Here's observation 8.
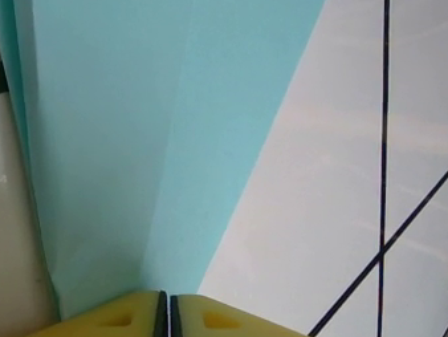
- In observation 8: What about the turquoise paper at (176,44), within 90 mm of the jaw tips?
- yes
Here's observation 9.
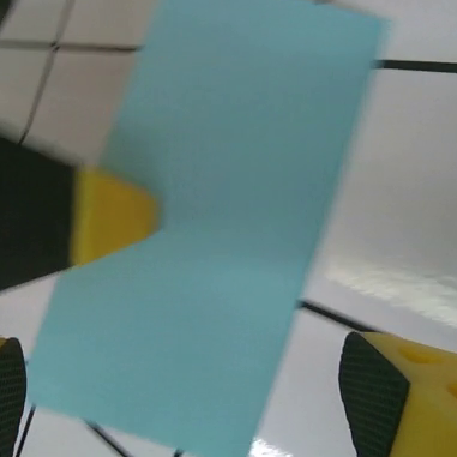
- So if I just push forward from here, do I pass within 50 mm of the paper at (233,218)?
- yes
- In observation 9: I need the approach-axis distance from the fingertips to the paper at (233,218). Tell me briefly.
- Approximately 95 mm.
